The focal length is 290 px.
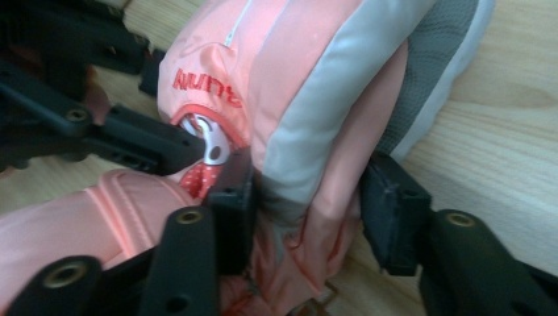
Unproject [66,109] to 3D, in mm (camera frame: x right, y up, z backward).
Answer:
(-69, 16, -93)

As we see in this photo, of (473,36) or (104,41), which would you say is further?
(104,41)

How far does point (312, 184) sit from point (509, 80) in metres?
0.107

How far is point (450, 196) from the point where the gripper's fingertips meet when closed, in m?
0.061

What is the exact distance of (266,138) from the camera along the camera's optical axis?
78 mm

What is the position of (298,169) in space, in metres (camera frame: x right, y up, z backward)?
(0.005, -0.003, -0.077)

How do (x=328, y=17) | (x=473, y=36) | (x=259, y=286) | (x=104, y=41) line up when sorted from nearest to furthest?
(x=328, y=17), (x=259, y=286), (x=473, y=36), (x=104, y=41)

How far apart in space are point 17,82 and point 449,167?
0.524 feet

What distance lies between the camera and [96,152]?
10.0 centimetres

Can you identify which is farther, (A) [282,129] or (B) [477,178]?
(B) [477,178]

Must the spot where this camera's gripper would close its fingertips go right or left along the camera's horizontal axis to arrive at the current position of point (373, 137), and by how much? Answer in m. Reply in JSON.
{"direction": "right", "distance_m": 0.017}

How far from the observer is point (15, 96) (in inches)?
3.51

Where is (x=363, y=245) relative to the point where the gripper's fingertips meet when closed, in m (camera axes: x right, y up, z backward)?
(0.027, -0.028, -0.007)

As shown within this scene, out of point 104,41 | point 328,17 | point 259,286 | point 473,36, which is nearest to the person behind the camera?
point 328,17

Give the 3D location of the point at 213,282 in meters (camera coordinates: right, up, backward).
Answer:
(-0.011, -0.021, -0.049)

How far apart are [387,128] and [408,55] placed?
0.103ft

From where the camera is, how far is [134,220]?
79 mm

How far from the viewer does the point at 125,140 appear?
0.094 m

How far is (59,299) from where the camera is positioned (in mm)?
47

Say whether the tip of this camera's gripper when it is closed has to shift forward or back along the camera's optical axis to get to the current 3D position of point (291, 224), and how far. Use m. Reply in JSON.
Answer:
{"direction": "back", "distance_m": 0.025}

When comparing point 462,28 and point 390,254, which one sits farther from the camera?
point 462,28

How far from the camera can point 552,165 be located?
0.107 m

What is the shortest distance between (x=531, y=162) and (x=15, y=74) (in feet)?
0.612

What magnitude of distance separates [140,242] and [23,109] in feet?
0.199

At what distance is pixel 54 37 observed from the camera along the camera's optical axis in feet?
0.393

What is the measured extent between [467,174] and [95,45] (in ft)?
0.556

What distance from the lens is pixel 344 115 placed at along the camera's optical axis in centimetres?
7.2
